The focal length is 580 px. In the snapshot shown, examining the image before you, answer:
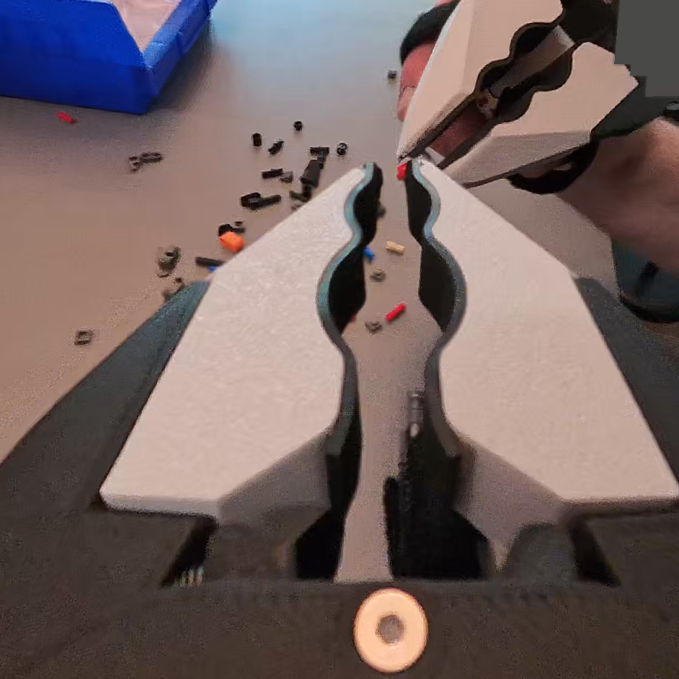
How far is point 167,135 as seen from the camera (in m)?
0.455

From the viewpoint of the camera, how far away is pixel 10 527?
0.069m

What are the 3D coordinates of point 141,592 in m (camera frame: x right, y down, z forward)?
(-0.018, 0.023, 0.063)

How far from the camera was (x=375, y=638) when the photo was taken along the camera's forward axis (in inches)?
2.26

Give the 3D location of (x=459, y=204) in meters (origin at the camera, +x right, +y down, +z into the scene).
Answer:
(0.024, -0.027, 0.109)

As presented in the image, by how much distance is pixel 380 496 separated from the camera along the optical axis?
1.024 ft

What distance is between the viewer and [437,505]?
1.006ft

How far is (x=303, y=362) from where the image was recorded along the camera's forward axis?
83 millimetres

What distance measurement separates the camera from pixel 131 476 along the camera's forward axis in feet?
0.237

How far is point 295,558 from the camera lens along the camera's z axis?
297 mm

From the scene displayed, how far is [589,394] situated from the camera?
0.075m
